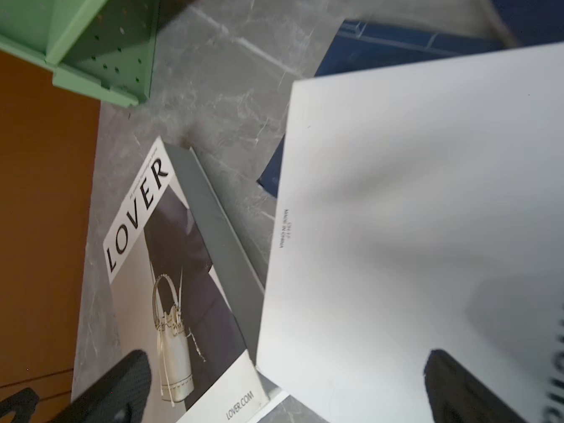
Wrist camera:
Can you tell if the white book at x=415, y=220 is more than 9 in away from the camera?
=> no
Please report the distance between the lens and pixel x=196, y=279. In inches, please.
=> Roughly 9.2 in.
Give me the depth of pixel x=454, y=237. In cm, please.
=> Approximately 11.5 cm.
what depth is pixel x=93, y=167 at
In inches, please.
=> About 23.8 in from the camera.
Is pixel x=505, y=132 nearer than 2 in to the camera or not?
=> no
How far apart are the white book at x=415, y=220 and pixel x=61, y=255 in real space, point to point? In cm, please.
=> I'd say 64.3 cm.
